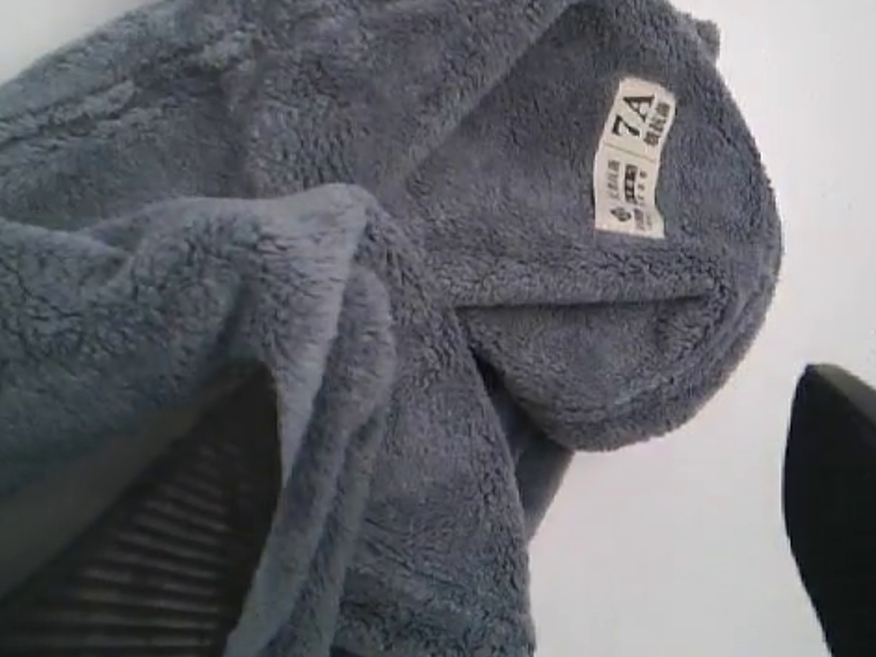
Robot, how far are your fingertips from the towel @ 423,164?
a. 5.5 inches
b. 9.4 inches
a.
